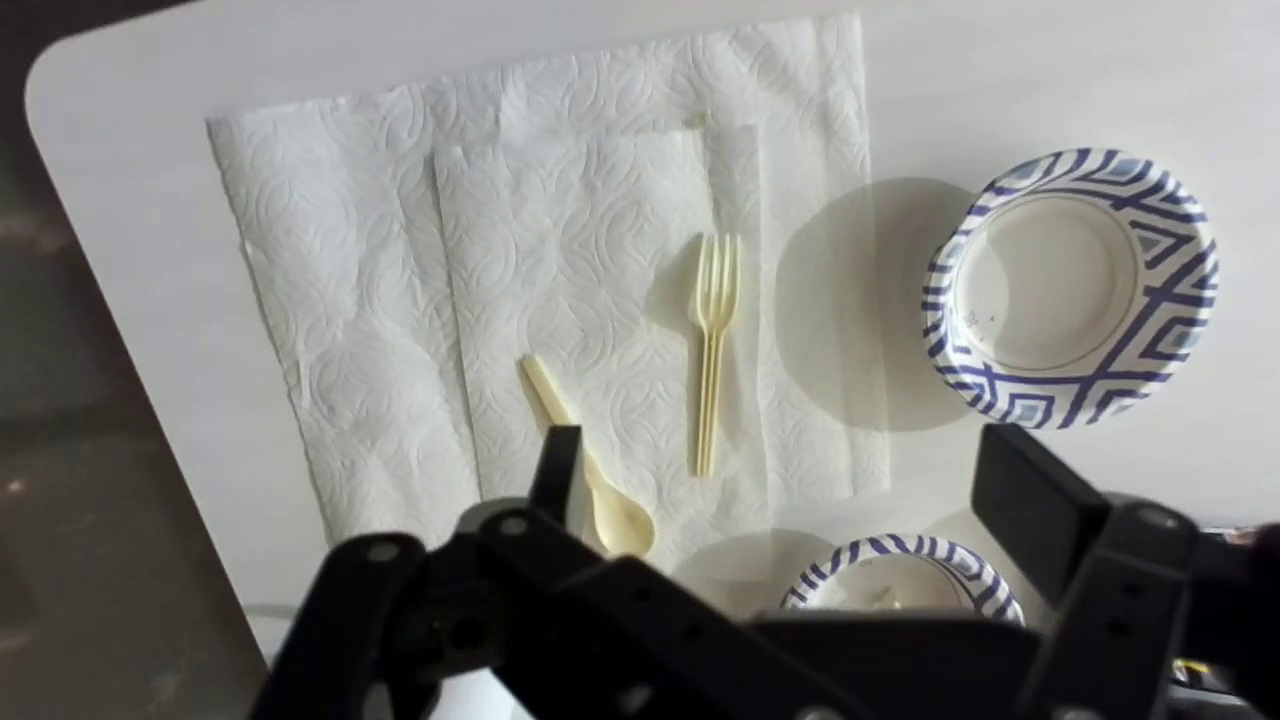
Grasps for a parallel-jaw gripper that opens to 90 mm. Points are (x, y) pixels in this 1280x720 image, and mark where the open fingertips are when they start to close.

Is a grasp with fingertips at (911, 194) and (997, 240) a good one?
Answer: Yes

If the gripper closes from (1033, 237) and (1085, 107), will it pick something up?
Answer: Yes

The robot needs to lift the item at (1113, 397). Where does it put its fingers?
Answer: [[1078, 219], [1118, 135]]

